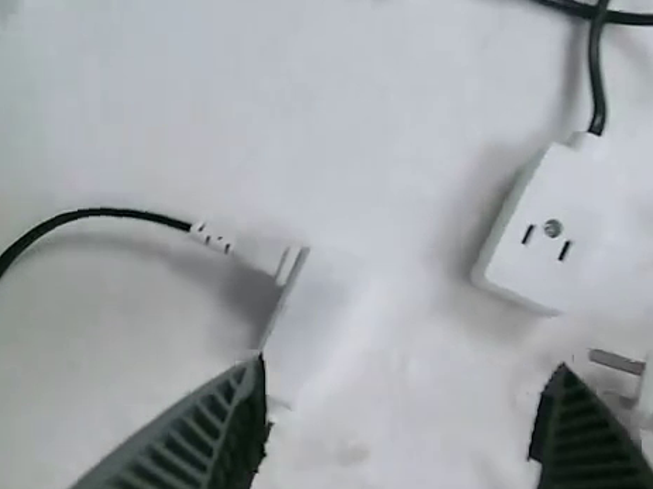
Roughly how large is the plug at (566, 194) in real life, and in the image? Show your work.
Real size ≈ 5.4 cm
Endpoints: (517, 303), (594, 135)
Size in pixels = √((594 - 517)² + (303 - 135)²) = 185 px
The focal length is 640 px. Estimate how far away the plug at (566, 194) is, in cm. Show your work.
Distance = focal length · real size / size in pixels = 640 · 5.4 / 185 = 18.7 cm
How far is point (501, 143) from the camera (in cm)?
19.7
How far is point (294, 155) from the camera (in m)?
0.20
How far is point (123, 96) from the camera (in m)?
0.21
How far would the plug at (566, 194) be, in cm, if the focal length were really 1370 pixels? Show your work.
Distance = focal length · real size / size in pixels = 1370 · 5.4 / 185 = 40.0 cm
